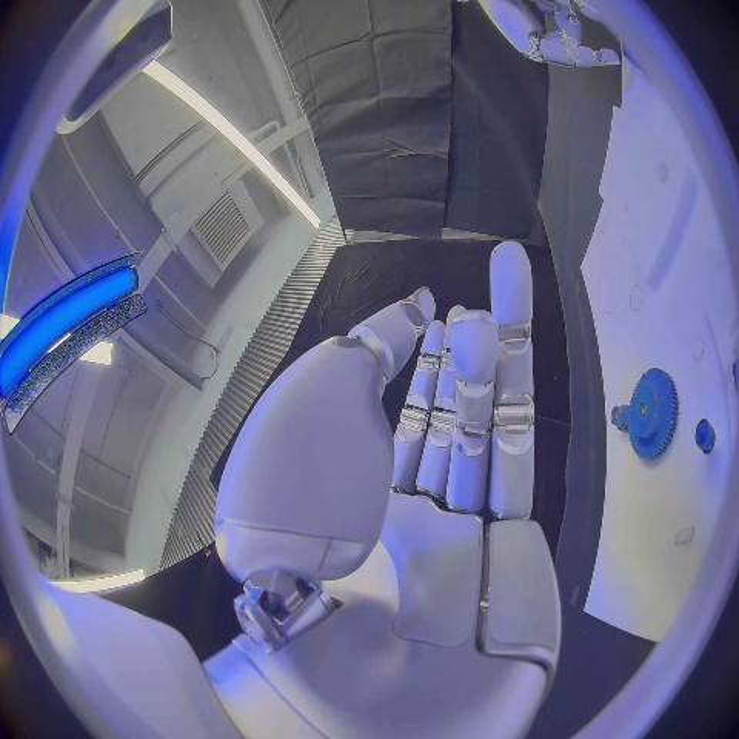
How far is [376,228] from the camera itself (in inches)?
51.59

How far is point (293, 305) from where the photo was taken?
1.523 m

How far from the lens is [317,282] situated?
1.522 m

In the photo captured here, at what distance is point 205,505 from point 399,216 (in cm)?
184.9

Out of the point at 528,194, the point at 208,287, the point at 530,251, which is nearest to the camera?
the point at 528,194

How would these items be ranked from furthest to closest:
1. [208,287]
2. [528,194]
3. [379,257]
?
[208,287], [379,257], [528,194]

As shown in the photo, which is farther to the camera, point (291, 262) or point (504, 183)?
point (291, 262)

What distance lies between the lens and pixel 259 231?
196.3 cm

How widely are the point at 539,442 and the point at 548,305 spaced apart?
21.30 inches

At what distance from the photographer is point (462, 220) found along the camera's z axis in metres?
1.019

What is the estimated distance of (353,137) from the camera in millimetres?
841

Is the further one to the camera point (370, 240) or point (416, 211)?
point (370, 240)

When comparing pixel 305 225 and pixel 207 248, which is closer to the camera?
pixel 207 248

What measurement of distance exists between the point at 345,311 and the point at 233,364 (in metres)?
1.025

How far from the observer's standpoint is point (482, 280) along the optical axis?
3.055 feet

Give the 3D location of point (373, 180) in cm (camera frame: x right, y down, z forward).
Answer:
(0.4, -88.0, 102.3)

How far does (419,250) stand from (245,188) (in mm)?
1837

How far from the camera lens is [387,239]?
1349 mm

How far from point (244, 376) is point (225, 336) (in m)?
0.526

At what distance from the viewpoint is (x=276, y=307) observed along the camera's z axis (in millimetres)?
1613

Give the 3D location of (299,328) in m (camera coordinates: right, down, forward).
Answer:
(-0.484, -0.224, 1.324)

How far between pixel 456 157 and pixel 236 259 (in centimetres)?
216.8

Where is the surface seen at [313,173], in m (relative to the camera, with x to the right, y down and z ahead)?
(-0.733, -1.956, 2.088)
